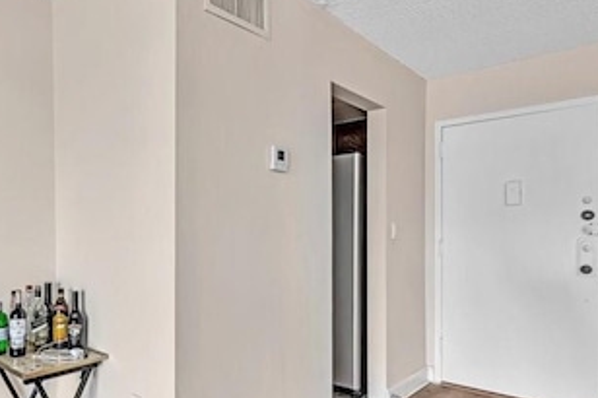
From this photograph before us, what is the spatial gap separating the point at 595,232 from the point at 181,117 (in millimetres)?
3052

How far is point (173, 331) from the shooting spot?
1827mm

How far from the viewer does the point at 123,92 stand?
2082 millimetres

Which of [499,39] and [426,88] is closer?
[499,39]

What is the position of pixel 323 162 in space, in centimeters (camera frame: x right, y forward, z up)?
(9, 285, 19)

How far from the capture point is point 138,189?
1.99 meters

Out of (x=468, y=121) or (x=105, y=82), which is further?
(x=468, y=121)

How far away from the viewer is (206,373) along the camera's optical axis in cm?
197

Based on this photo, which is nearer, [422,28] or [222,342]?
[222,342]

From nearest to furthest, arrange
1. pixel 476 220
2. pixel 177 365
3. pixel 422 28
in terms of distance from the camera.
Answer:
pixel 177 365 < pixel 422 28 < pixel 476 220

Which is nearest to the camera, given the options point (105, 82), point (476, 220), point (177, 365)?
point (177, 365)

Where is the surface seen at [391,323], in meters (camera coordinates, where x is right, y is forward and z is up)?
(0.60, 3.70, -0.90)

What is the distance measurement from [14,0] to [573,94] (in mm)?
3604

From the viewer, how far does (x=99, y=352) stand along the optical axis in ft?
6.91

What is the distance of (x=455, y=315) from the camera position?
422cm

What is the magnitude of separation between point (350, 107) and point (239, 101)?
1.78m

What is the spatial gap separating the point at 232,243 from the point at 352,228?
170 centimetres

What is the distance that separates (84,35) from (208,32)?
691 millimetres

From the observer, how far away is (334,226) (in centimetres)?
380

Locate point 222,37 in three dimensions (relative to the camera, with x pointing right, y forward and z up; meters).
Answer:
(-0.35, 2.16, 0.68)

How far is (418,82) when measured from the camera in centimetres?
434

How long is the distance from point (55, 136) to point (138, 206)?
0.81 metres

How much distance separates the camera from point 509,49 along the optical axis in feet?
12.9
